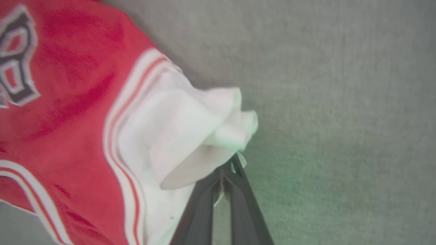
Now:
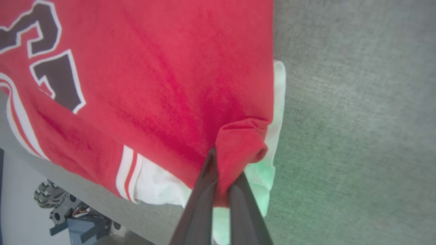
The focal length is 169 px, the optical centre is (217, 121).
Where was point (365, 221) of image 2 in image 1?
out of view
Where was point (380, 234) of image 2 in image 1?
out of view
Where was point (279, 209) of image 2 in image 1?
out of view
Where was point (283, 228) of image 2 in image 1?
out of view
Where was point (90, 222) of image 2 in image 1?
out of view
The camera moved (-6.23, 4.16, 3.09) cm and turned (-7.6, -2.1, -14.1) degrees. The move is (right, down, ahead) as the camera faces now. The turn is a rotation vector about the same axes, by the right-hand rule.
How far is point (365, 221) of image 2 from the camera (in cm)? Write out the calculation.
Same point in image 1: out of view, so can't triangulate
Estimated depth ~ 10.1 cm
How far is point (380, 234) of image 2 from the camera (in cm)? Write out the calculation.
Same point in image 1: out of view, so can't triangulate
Estimated depth ~ 9.9 cm
